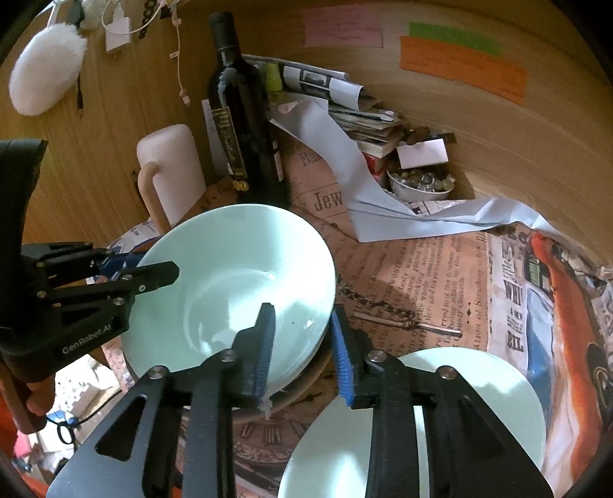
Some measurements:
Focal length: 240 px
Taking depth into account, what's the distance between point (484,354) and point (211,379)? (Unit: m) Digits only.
0.172

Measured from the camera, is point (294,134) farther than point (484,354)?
Yes

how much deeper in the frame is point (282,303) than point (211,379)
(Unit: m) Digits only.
0.100

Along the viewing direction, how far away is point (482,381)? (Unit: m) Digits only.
0.114

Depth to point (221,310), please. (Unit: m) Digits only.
0.169

